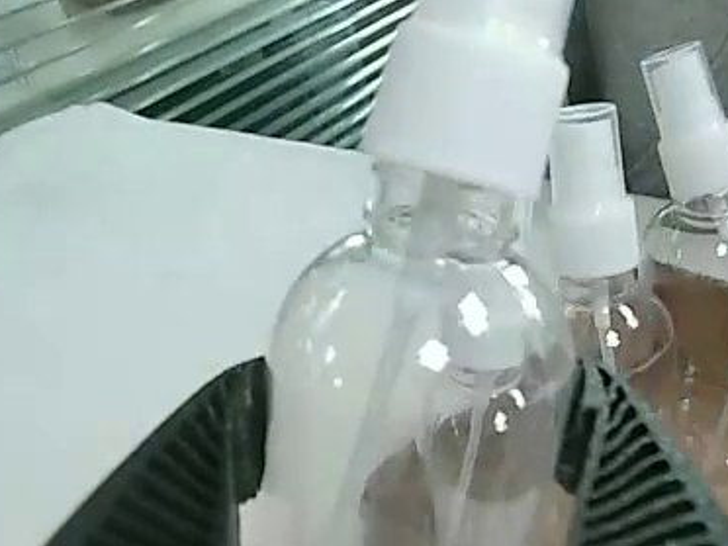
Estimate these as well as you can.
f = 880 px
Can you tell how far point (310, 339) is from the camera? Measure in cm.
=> 12.4
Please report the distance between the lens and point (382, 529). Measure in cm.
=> 12.4
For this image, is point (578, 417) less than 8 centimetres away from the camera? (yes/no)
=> no
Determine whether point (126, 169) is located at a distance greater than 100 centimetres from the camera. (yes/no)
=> no
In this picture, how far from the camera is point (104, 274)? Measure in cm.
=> 52.9
